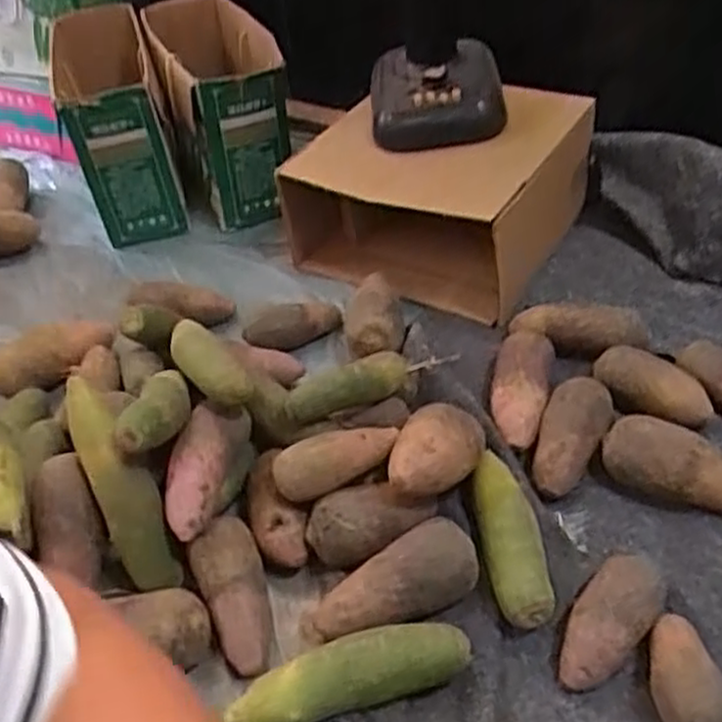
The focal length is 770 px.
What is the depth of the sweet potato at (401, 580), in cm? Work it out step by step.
Opposite edges: (308, 644), (469, 536)
Actual size ≈ 18.1 cm
Size in pixels = √((469 − 308)² + (644 − 536)²) = 194 px
Depth = focal length × actual size / size in pixels = 770 × 18.1 / 194 = 71.8 cm
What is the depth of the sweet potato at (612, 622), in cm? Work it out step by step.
Opposite edges: (652, 560), (560, 682)
Actual size ≈ 13.7 cm
Size in pixels = √((652 − 560)² + (682 − 560)²) = 153 px
Depth = focal length × actual size / size in pixels = 770 × 13.7 / 153 = 68.9 cm
